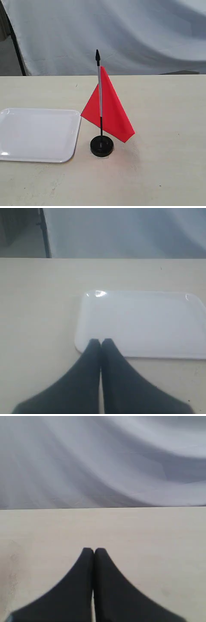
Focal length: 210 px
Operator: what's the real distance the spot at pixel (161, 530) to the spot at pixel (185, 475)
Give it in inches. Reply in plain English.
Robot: The spot at pixel (161, 530) and the spot at pixel (185, 475) sit about 29.7 inches from each other.
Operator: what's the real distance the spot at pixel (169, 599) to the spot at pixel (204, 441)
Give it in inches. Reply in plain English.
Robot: The spot at pixel (169, 599) and the spot at pixel (204, 441) sit about 40.1 inches from each other.
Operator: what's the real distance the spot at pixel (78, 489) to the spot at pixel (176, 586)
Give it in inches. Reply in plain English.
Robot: The spot at pixel (78, 489) and the spot at pixel (176, 586) sit about 36.8 inches from each other.
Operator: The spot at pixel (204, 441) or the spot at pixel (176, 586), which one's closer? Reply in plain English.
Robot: Depth-wise, of the spot at pixel (176, 586) and the spot at pixel (204, 441), the nearer is the spot at pixel (176, 586).
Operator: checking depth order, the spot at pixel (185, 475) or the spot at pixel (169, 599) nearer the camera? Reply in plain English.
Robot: Between the spot at pixel (185, 475) and the spot at pixel (169, 599), the one more in the foreground is the spot at pixel (169, 599).
